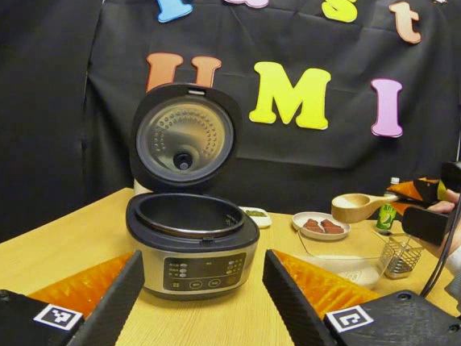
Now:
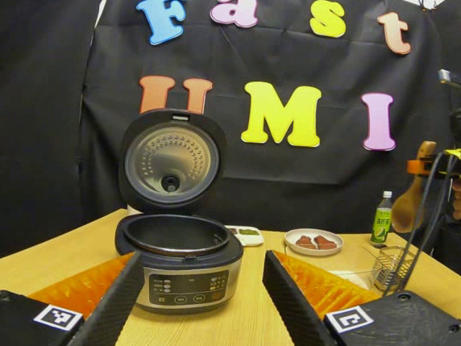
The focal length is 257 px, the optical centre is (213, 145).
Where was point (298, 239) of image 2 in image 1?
[306, 222]
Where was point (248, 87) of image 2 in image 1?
[258, 67]
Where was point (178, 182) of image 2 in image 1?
[191, 160]
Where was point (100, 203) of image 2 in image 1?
[105, 182]
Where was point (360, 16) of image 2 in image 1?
[372, 3]
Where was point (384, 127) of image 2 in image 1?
[393, 114]
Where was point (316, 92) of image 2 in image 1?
[326, 75]
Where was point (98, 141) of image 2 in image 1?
[103, 118]
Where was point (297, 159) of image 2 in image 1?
[305, 141]
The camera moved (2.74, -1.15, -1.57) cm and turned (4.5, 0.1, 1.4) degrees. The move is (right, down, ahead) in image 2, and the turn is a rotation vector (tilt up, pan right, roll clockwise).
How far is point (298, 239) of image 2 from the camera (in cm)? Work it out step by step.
In image 1: (306, 222)
Lens distortion: too large to triangulate
Estimated depth ≈ 70.1 cm
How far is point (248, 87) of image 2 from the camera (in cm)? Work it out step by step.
In image 1: (258, 67)
Lens distortion: too large to triangulate
Estimated depth ≈ 99.7 cm
